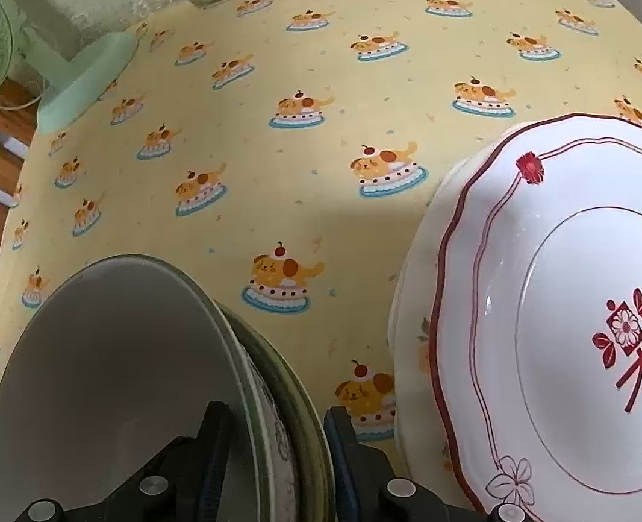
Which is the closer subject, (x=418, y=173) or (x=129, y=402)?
(x=129, y=402)

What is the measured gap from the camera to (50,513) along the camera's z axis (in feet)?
0.159

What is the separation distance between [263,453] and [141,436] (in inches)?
3.48

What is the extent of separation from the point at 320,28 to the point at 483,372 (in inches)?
11.19

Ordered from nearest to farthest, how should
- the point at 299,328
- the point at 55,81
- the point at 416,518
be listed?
the point at 416,518 < the point at 299,328 < the point at 55,81

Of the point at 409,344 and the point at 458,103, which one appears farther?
the point at 458,103

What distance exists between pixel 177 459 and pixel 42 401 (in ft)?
0.247

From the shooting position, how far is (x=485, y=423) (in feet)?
0.312

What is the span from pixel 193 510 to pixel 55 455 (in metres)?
0.093

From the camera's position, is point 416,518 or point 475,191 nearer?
point 416,518

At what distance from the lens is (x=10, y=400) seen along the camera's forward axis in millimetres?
95

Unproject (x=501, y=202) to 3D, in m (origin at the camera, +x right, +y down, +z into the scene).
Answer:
(0.063, -0.022, 0.119)

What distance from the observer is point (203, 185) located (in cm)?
22.9

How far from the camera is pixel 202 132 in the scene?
0.251 m

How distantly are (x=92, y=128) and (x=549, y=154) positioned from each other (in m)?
0.385

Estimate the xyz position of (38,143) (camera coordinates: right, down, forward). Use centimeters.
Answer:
(-35.2, -17.2, 36.2)

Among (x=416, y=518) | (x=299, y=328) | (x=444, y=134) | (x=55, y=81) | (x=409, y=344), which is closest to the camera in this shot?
(x=416, y=518)

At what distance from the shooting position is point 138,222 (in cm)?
23.5

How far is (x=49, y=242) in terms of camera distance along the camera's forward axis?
0.875 ft

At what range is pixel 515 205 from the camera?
4.71 inches

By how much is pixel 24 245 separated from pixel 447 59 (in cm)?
39.6

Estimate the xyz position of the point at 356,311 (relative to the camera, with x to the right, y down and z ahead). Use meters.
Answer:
(0.016, 0.023, 0.170)

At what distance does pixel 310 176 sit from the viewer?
0.679 ft
